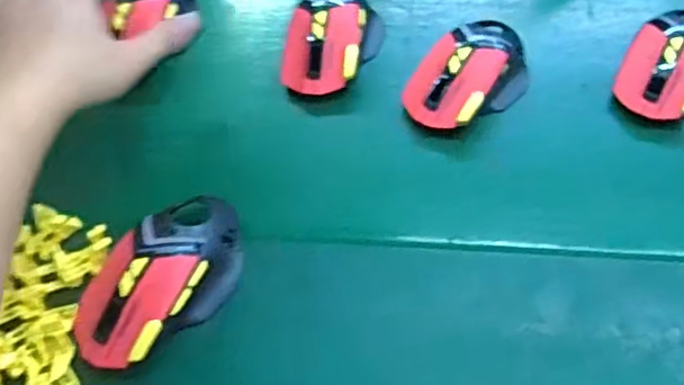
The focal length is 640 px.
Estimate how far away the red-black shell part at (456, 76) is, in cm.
49.8
